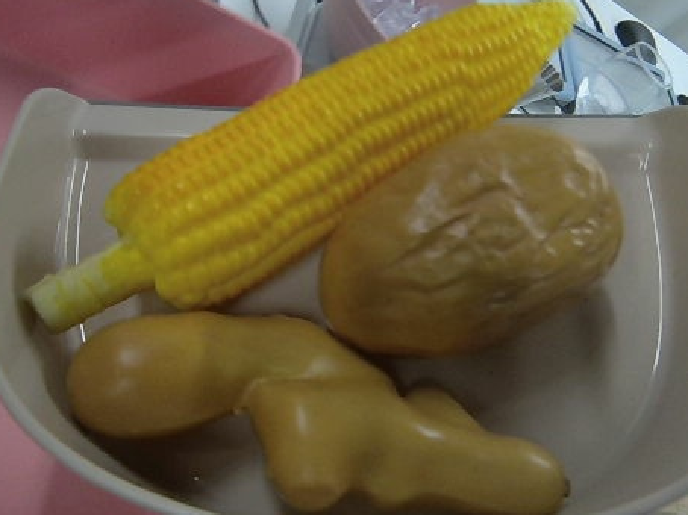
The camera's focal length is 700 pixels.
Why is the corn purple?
The corn is yellow, not purple.
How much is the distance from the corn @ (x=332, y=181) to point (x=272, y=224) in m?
0.019 m
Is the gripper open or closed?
Can't tell; no gripper visible
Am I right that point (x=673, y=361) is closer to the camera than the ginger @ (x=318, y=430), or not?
no
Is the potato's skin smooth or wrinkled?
Wrinkled
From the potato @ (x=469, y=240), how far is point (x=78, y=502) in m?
0.259 m
